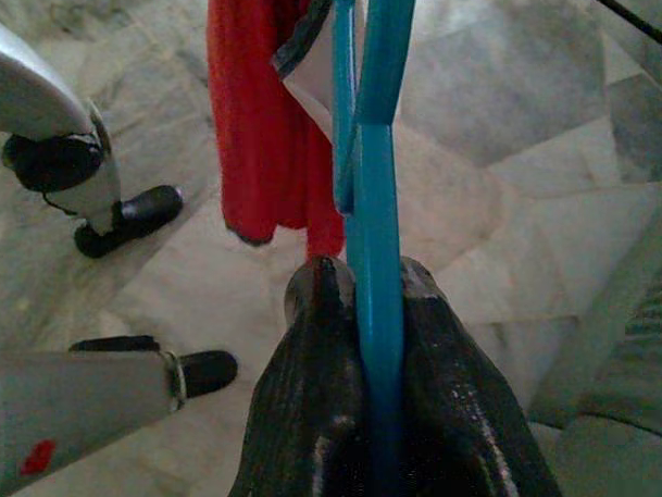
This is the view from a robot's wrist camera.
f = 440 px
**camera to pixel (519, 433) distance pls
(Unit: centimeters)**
around 5.6 cm

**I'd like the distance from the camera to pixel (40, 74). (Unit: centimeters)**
around 33.3 cm

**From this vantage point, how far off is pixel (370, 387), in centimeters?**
around 6.3 cm

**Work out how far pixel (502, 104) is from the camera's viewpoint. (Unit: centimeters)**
around 83.1 cm

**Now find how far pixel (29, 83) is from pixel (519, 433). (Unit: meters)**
around 0.399 m

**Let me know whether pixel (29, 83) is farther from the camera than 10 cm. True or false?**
true

